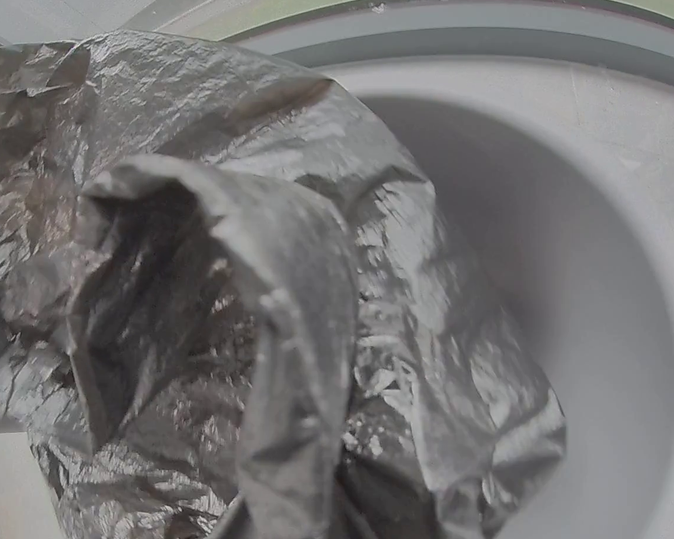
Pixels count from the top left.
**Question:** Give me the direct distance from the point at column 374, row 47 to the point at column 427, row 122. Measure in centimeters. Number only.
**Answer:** 14.8

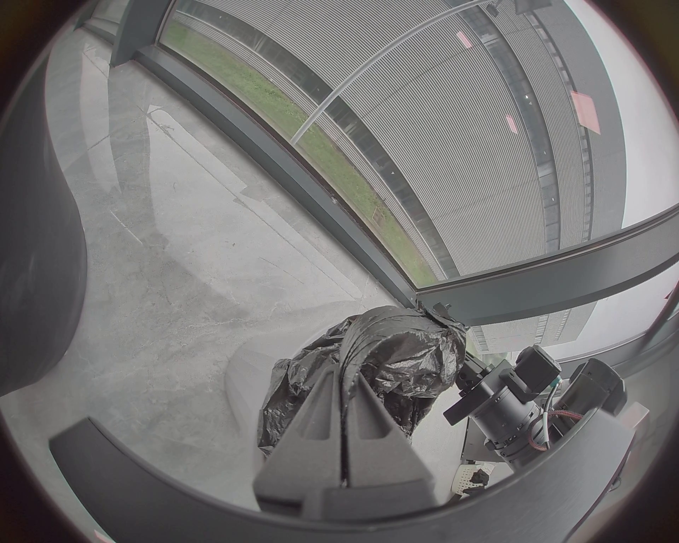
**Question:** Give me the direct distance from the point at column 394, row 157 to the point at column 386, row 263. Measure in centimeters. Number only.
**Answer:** 34.1

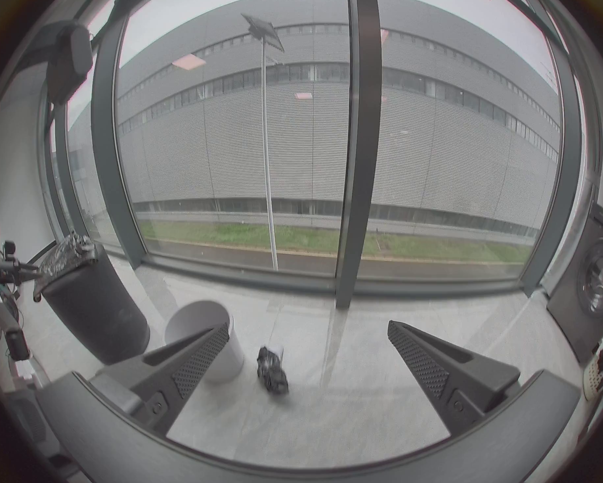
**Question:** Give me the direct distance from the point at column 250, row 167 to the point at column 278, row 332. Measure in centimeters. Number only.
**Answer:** 70.3

